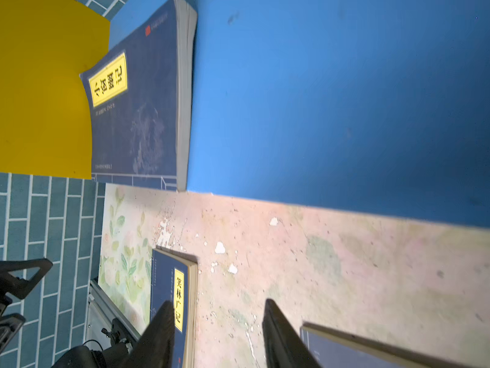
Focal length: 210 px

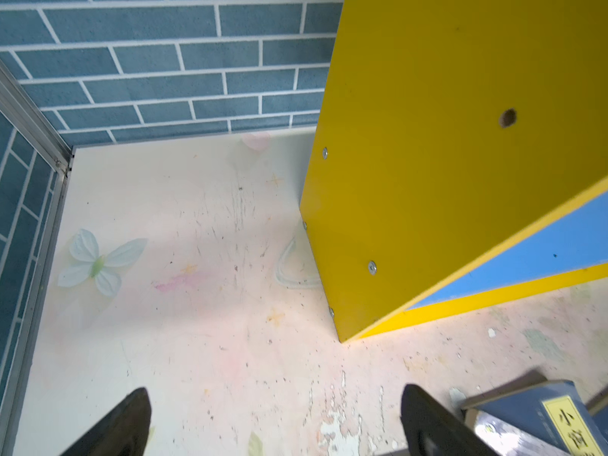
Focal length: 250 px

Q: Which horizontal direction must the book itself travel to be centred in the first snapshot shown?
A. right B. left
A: A.
